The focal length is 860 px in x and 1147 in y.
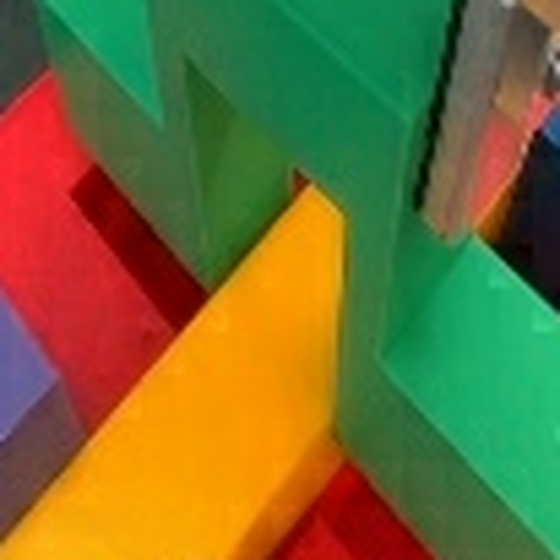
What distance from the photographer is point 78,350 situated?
0.769ft

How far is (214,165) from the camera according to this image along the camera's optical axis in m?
0.196

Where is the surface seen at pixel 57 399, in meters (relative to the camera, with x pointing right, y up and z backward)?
(-0.046, -0.018, -0.175)

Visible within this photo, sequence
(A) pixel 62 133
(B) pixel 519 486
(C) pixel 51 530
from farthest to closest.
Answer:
(A) pixel 62 133, (C) pixel 51 530, (B) pixel 519 486

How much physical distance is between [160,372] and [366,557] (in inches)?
2.80

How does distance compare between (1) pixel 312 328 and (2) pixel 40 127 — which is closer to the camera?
(1) pixel 312 328

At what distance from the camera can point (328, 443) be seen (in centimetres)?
20.4

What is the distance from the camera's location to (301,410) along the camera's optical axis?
0.198 m

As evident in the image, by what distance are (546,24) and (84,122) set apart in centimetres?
15.7

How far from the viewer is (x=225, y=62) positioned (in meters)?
0.154

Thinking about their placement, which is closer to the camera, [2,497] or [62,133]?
[2,497]

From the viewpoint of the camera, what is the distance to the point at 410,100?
123mm

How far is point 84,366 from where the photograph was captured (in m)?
0.232

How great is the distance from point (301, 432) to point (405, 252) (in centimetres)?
5.8

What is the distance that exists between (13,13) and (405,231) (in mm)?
257

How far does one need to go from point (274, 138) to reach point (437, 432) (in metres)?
0.053

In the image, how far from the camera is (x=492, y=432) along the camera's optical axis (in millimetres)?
165

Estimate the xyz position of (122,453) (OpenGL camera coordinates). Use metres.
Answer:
(-0.036, -0.029, -0.194)

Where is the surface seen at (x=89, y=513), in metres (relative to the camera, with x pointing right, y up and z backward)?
(-0.042, -0.038, -0.189)

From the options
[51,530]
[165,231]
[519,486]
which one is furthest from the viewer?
[165,231]

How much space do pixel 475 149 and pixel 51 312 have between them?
0.150 meters

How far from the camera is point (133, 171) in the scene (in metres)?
0.225

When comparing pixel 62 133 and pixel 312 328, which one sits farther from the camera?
pixel 62 133
